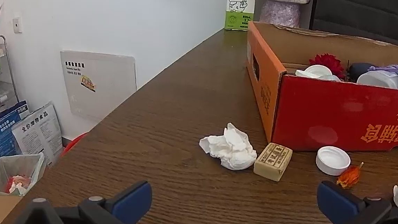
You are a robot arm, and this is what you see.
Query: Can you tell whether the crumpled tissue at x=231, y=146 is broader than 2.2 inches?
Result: No
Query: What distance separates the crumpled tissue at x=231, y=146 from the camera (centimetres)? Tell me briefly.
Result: The crumpled tissue at x=231, y=146 sits 19.7 centimetres from the camera.
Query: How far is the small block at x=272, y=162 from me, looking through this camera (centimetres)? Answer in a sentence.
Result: The camera sees the small block at x=272, y=162 at a depth of 19.6 centimetres.
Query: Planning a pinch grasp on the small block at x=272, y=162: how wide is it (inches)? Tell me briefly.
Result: The small block at x=272, y=162 is roughly 0.9 inches across.
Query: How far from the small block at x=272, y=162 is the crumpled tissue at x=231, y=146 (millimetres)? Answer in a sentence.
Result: Taking depth into account, the crumpled tissue at x=231, y=146 and the small block at x=272, y=162 are 34 millimetres apart.
